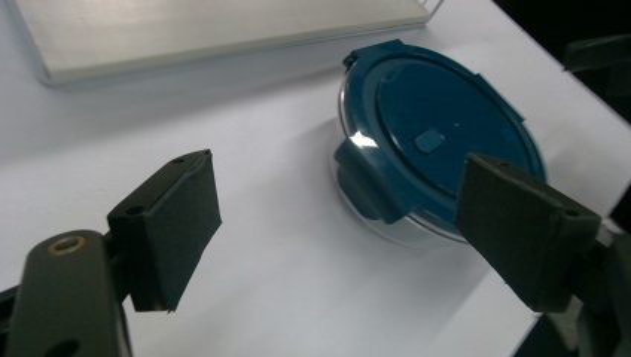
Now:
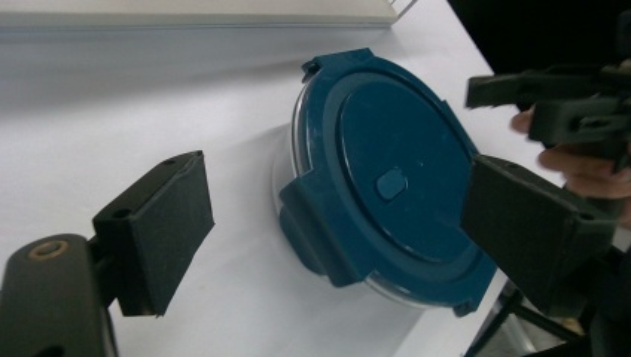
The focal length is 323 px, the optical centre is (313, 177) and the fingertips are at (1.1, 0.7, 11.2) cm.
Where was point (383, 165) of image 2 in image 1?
[420, 127]
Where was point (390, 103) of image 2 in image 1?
[422, 76]
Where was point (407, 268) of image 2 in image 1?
[450, 206]
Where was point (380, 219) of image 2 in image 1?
[421, 168]
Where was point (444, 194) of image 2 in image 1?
[482, 144]
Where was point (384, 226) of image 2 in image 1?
[425, 173]
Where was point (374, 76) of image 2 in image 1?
[406, 60]
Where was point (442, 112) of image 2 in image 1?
[476, 83]
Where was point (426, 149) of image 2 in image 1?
[460, 110]
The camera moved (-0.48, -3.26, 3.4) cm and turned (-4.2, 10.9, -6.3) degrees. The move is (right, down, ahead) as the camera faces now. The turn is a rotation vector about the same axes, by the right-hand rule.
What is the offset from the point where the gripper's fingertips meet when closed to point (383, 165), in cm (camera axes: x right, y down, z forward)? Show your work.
In image 1: (420, 127)
Lens distortion: small
Corrected for the turn = (420, 127) rotated by (4.2, -10.9, 6.3) degrees = (362, 114)
Shift in y = 114 - 165 = -51 px
Pixels from centre = 114 - 177 = -63 px
Depth = (focal length · move down - pixels from centre · move ahead) / shift = (323 · (-3.26) - (-63) · 3.4) / (-51) = (-1052.98 - (-214.2)) / (-51) = -838.78 / (-51) = 16.4 cm
Right of the camera = (x - centre x) · depth / focal length = (383 - 313) · 16.4 / 323 = 3.6 cm
Down from the camera = (y - centre y) · depth / focal length = (165 - 177) · 16.4 / 323 = -0.6 cm
Offset = (right, down, depth) - fingertips = (3.6, -0.6, 16.4) - (1.1, 0.7, 11.2) = (2.5, -1.3, 5.2) cm
Would the fingertips close on that exact spot? no
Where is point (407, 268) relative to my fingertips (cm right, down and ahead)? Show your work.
In image 1: (450, 206)
Lens distortion: small
Corrected for the turn = (450, 206) rotated by (4.2, -10.9, 6.3) degrees = (379, 192)
Shift in y = 192 - 268 = -76 px
Pixels from centre = 192 - 177 = 15 px
Depth = (focal length · move down - pixels from centre · move ahead) / shift = (323 · (-3.26) - 15 · 3.4) / (-76) = (-1052.98 - 51) / (-76) = -1103.98 / (-76) = 14.5 cm
Right of the camera = (x - centre x) · depth / focal length = (407 - 313) · 14.5 / 323 = 4.2 cm
Down from the camera = (y - centre y) · depth / focal length = (268 - 177) · 14.5 / 323 = 4.1 cm
Offset = (right, down, depth) - fingertips = (4.2, 4.1, 14.5) - (1.1, 0.7, 11.2) = (3.1, 3.4, 3.3) cm
Would the fingertips close on that exact spot? no
